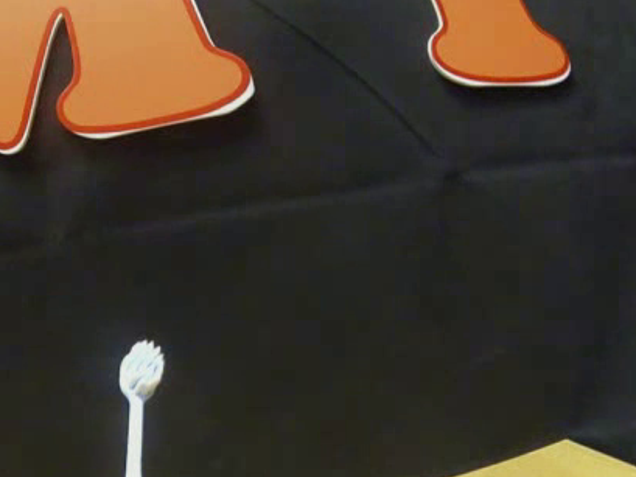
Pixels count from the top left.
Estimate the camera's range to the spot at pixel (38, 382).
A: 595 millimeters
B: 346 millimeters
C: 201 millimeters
B: 346 millimeters
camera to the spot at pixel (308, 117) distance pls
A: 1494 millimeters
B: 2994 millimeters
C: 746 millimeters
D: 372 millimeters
D: 372 millimeters
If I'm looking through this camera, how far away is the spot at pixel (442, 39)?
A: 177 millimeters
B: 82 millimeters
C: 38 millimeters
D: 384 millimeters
D: 384 millimeters
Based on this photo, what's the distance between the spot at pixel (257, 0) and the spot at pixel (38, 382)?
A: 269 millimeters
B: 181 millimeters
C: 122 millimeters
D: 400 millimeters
D: 400 millimeters
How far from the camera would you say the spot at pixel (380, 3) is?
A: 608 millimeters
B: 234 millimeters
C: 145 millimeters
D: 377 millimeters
D: 377 millimeters
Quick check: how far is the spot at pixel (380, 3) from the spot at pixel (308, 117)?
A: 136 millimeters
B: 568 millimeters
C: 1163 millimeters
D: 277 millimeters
A: 136 millimeters
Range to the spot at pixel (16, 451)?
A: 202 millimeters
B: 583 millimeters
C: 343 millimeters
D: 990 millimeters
C: 343 millimeters
